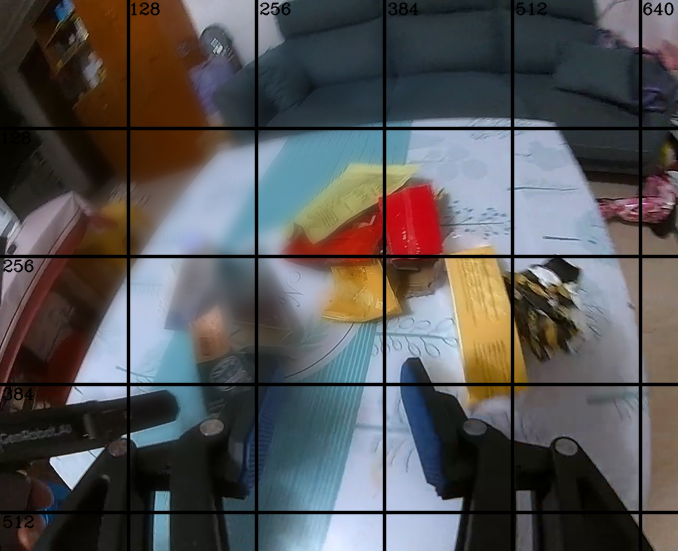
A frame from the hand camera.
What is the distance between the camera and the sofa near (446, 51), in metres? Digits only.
1.24

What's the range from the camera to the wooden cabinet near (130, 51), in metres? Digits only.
1.44

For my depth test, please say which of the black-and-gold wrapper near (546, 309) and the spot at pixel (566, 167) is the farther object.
spot at pixel (566, 167)

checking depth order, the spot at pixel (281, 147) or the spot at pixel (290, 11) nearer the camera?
spot at pixel (281, 147)

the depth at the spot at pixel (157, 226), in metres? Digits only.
1.88

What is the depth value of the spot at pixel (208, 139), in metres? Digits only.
1.79

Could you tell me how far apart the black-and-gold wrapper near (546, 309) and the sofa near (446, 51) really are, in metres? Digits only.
1.59

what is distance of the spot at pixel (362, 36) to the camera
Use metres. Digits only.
1.32

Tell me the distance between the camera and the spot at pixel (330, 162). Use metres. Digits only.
0.46

